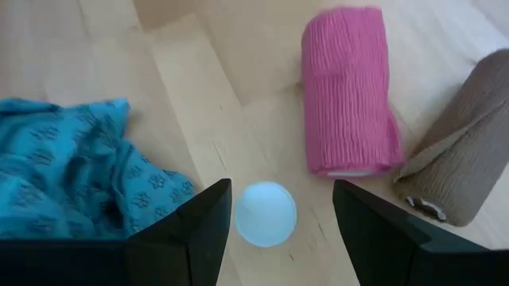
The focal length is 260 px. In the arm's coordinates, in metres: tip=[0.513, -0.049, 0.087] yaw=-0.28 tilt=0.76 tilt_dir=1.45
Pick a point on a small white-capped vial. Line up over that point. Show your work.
Small white-capped vial: pixel (266, 214)
Going straight down, the gripper lands at: (280, 189)
Gap right in the image ≈ -0.005 m
Gap up in the image ≈ -0.010 m
Image right, in the arm's axes = (cos(yaw), sin(yaw)) = (cos(-0.28), sin(-0.28)) = (0.961, -0.276)
Image up, in the arm's axes = (-sin(yaw), cos(yaw)) = (0.276, 0.961)
Move = gap right × image right + gap up × image up = -0.005 × (0.961, -0.276) + (-0.010) × (0.276, 0.961) = (-0.008, -0.008) m
Goal = tip + move = (0.513, -0.049) + (-0.008, -0.008) = (0.505, -0.057) m
Length of the move = √((-0.008)² + (-0.008)²) = 0.011 m
Lined up before the move (within 0.02 m)? 0.011 < 0.02, so yes
